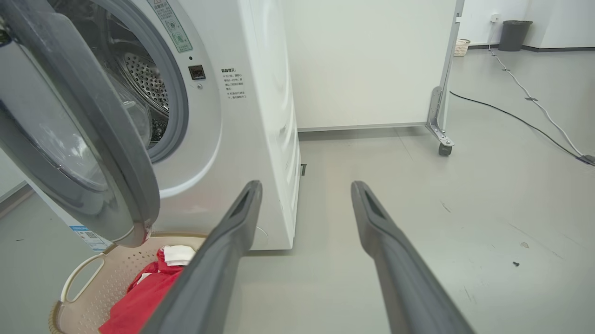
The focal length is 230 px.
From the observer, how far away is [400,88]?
0.886 metres

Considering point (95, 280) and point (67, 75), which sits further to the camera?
point (95, 280)

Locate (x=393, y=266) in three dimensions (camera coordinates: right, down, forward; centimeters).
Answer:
(2.8, 2.9, 6.6)

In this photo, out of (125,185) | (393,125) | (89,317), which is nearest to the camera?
(125,185)

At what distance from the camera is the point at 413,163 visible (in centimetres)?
85.5

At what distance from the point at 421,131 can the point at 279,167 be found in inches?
34.29

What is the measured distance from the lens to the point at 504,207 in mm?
625

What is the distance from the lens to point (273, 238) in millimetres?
533

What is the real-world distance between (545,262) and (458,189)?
10.84 inches

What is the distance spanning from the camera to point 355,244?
1.915ft

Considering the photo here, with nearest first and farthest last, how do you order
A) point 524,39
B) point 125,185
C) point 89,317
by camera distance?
point 125,185
point 89,317
point 524,39

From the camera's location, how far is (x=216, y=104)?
1.195ft

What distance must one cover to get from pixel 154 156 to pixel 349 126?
0.782m

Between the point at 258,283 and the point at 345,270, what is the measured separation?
202 millimetres

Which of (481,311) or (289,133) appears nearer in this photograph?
(481,311)

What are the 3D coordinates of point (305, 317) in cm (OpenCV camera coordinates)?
(2.0, 30.2, 45.3)

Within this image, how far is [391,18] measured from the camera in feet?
2.441

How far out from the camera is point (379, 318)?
0.436 m

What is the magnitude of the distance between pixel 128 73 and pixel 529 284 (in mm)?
1150

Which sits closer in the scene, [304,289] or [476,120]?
[304,289]

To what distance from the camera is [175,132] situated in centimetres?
39.8

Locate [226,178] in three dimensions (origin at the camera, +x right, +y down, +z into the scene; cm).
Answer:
(-12.9, 2.4, 43.3)

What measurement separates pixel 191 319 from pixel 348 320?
48.5 centimetres
